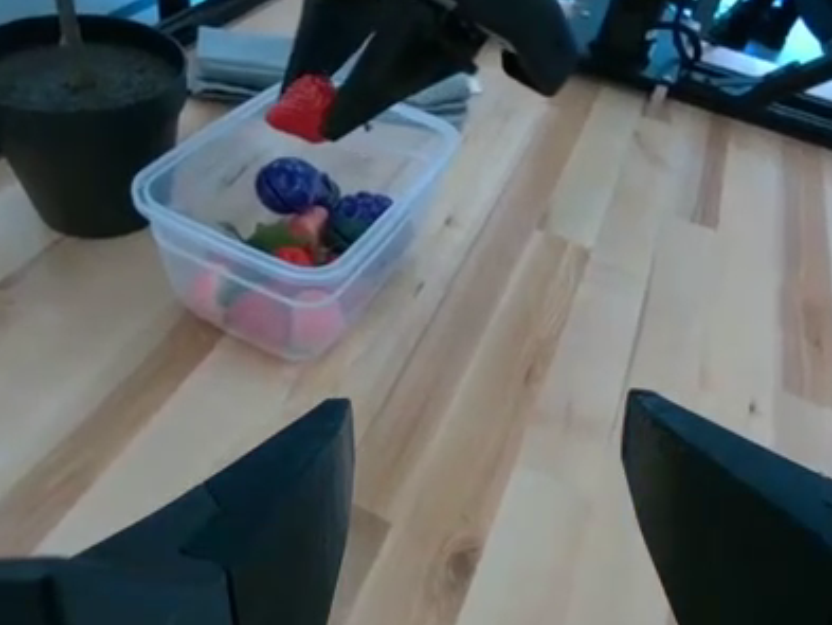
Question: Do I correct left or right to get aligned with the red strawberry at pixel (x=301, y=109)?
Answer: left

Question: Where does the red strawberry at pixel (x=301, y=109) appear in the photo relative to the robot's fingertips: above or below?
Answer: above

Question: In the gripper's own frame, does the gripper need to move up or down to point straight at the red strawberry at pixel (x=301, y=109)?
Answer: up

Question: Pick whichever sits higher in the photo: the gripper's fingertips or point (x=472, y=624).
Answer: the gripper's fingertips

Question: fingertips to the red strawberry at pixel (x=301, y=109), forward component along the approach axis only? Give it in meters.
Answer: 0.246

